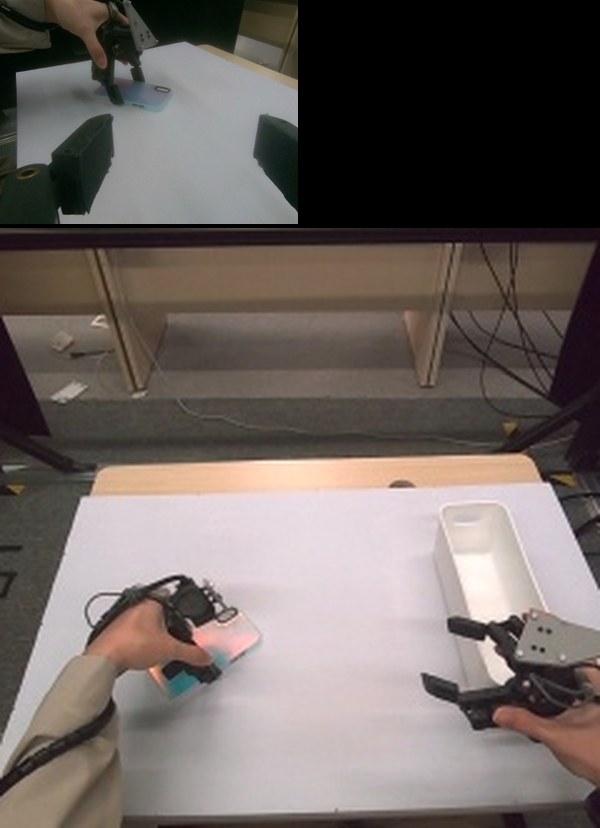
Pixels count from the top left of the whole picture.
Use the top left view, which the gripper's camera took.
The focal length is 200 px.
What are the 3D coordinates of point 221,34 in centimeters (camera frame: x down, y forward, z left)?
(-57.7, 147.7, -54.3)

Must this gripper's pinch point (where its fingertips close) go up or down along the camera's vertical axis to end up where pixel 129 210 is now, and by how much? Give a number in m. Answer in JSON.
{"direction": "down", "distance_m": 0.096}

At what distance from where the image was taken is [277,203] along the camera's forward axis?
8.17 inches

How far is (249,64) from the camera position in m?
0.555

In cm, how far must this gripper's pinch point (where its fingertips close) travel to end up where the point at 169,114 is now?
24.0

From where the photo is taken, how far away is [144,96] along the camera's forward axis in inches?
15.17

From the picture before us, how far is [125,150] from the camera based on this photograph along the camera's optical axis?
286mm

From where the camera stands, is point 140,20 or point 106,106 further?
point 106,106

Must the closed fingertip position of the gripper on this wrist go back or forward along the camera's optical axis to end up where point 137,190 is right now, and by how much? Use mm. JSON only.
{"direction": "forward", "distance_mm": 123}

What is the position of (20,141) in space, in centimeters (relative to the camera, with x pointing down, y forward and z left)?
(4.4, 31.5, 18.9)

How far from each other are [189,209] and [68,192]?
6.78 inches

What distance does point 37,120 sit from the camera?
35.6 cm

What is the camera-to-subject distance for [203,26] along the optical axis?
1455 mm

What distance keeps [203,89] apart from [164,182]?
24.2cm

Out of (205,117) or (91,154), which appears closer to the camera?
(91,154)

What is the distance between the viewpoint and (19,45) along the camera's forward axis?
32.4cm

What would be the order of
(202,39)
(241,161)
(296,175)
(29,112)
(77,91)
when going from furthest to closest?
(202,39) > (77,91) > (29,112) > (241,161) > (296,175)

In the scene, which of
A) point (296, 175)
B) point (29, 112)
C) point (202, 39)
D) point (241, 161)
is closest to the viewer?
point (296, 175)

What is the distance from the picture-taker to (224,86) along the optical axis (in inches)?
16.69

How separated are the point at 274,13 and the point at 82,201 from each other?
1926mm

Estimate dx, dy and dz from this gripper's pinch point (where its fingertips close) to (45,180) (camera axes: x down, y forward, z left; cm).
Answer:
(1.3, -5.0, 4.8)

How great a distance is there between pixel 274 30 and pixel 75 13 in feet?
5.723

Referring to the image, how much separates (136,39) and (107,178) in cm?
20.1

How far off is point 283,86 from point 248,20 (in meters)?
1.621

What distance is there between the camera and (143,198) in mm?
225

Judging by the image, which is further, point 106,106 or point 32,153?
point 106,106

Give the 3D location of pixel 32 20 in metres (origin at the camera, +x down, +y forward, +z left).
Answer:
(-0.135, 0.313, 0.172)
